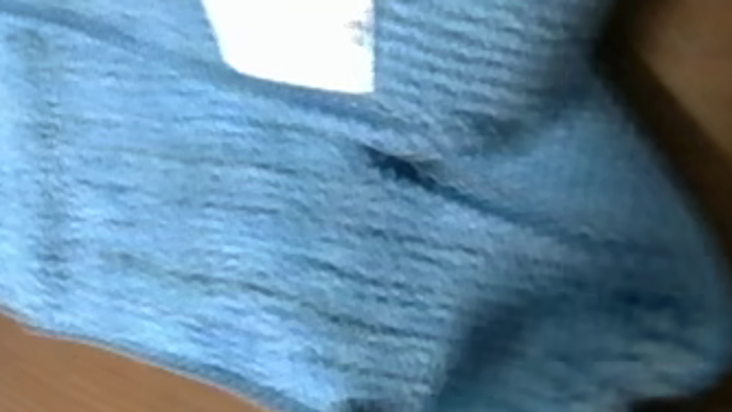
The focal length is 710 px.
Question: Depth of the surface at 222,264 from the viewer? Report lengths in inches.
Answer: 5.2

Question: Measure the straight-line distance from the surface at 176,185 to the surface at 566,64. Report lengths in inches.
Answer: 3.1

Question: Is the surface at 176,185 more remote from the camera than the surface at 474,386?
Answer: yes

Question: Guess how far the surface at 566,64 is from the lens. Report lengths in inches.
Answer: 3.4

Question: Estimate how far the surface at 467,207 lies from the surface at 222,264 in the physical scene. Report lengths in inches.
Answer: 2.0

Question: Does the surface at 229,207 appear deeper in the image than the surface at 467,207?
Answer: yes

